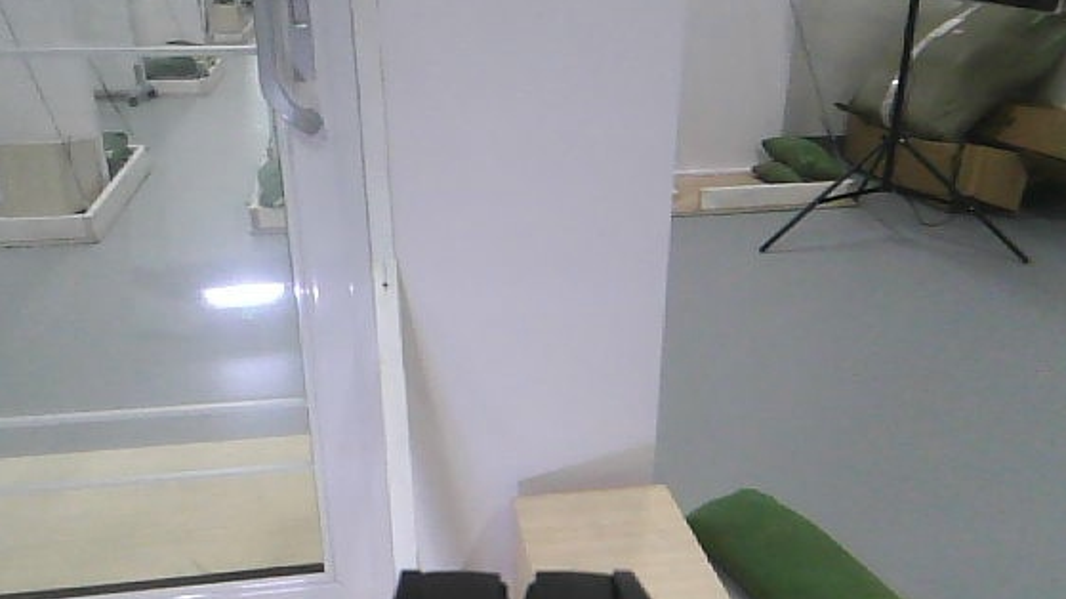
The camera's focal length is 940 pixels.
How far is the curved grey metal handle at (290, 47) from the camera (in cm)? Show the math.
Actual size ≈ 5.8 cm
Edge pixels: (258, 51), (311, 45)
Size in the image = √((311 - 258)² + (51 - 45)²) = 53 px
Depth = focal length × actual size / size in the image = 940 × 5.8 / 53 = 102.9 cm
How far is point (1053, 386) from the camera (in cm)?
225.7
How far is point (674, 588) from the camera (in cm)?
121.6
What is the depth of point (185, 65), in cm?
106.6
